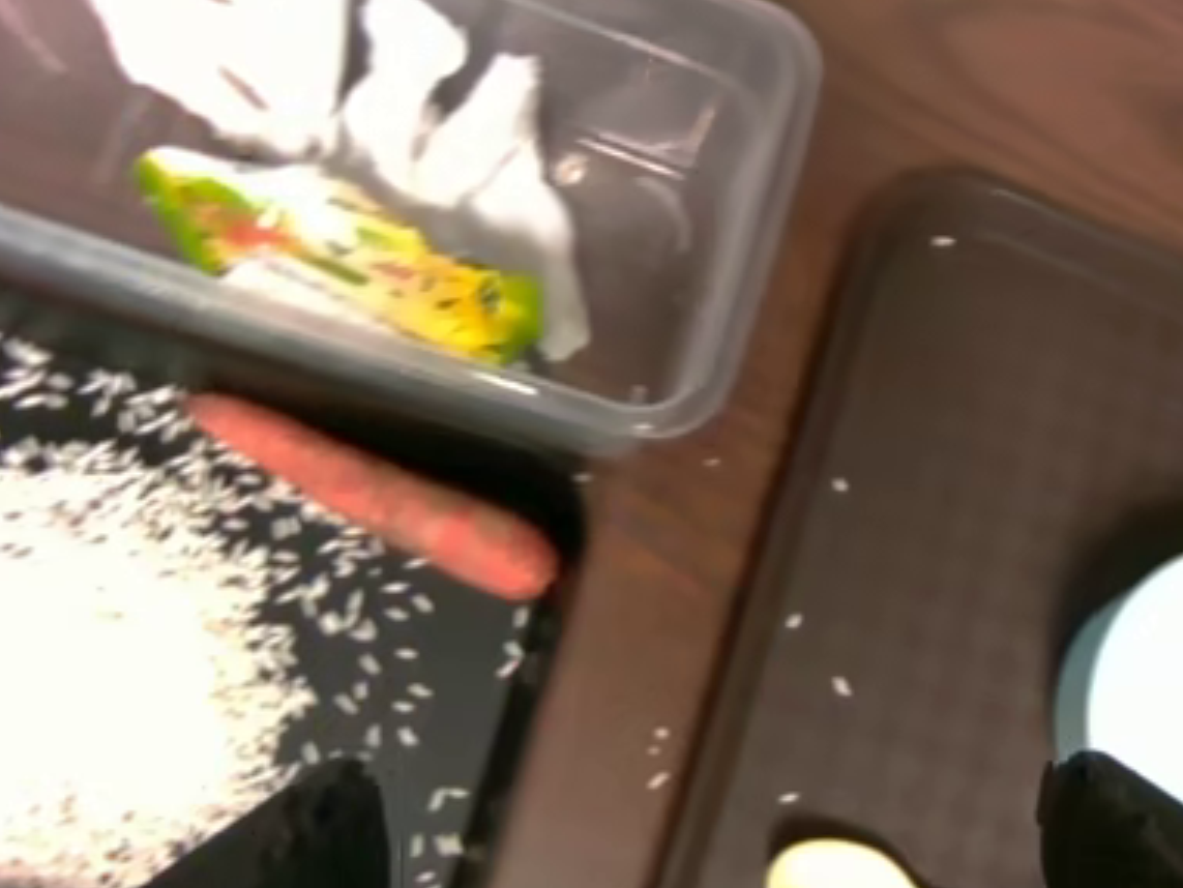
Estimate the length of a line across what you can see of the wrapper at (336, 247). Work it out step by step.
Physical span ~ 12.7 cm
Edge pixels: (138, 179), (537, 317)
Span in the image = sqrt((537 - 138)**2 + (317 - 179)**2) = 422 px
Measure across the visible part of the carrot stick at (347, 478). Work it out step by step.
Physical span ~ 13.1 cm
Edge pixels: (190, 399), (551, 580)
Span in the image = sqrt((551 - 190)**2 + (580 - 399)**2) = 404 px
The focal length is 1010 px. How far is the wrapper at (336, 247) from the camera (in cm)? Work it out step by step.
Distance = focal length * physical span / span in the image = 1010 * 12.7 / 422 = 30.4 cm
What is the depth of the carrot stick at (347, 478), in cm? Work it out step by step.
Distance = focal length * physical span / span in the image = 1010 * 13.1 / 404 = 32.8 cm
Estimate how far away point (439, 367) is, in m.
0.255
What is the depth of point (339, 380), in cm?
32.1
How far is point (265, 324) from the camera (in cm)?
24.8
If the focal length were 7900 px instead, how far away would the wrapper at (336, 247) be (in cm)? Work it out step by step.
Distance = focal length * physical span / span in the image = 7900 * 12.7 / 422 = 237.7 cm
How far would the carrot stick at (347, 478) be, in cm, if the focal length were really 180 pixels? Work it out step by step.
Distance = focal length * physical span / span in the image = 180 * 13.1 / 404 = 5.8 cm
